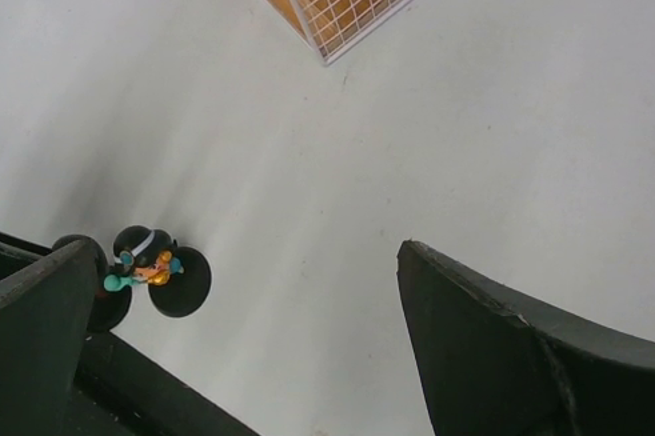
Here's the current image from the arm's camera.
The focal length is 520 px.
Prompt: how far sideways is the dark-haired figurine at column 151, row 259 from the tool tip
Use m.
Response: 0.055 meters left, more or less.

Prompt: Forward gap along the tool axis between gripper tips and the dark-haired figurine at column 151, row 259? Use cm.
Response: About 7.9 centimeters, forward only.

